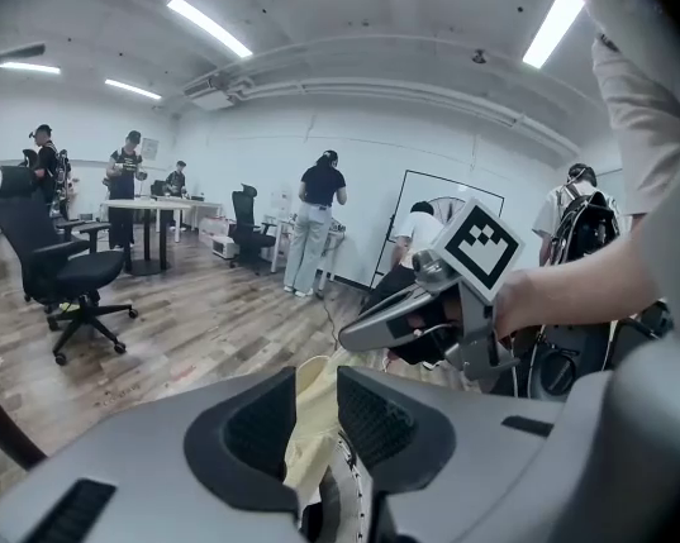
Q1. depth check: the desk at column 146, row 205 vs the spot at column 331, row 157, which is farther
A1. The spot at column 331, row 157

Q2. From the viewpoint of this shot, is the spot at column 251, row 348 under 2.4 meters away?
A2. Yes

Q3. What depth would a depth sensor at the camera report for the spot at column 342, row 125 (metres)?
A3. 2.56 meters

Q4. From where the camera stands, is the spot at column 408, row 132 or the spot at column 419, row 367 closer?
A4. The spot at column 419, row 367

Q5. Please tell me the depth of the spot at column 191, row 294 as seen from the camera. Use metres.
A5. 1.41 meters

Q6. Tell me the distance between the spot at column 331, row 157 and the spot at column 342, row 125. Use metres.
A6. 1.30 meters

